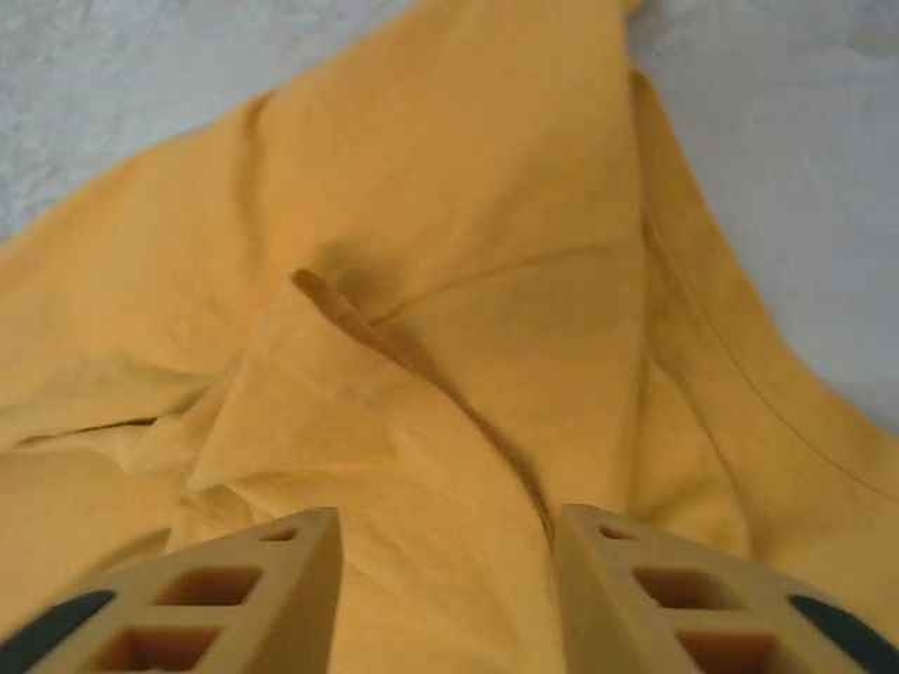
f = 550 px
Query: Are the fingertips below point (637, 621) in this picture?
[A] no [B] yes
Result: [A] no
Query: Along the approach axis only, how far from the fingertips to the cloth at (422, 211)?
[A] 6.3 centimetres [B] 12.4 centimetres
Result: [B] 12.4 centimetres
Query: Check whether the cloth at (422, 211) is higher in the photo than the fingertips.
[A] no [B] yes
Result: [B] yes
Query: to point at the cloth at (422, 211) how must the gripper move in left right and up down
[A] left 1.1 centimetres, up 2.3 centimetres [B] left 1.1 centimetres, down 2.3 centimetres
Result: [A] left 1.1 centimetres, up 2.3 centimetres
